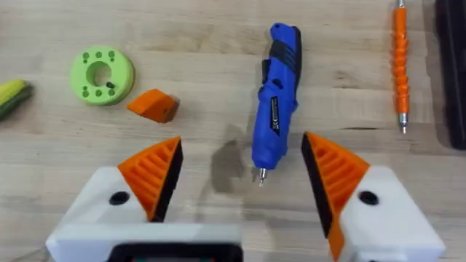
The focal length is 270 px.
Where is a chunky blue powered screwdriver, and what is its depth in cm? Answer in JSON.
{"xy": [282, 65], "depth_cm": 36.2}
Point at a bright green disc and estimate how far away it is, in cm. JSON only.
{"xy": [104, 94], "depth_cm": 38.4}
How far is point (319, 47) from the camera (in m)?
0.402
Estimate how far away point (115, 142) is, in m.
0.397
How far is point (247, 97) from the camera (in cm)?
39.7
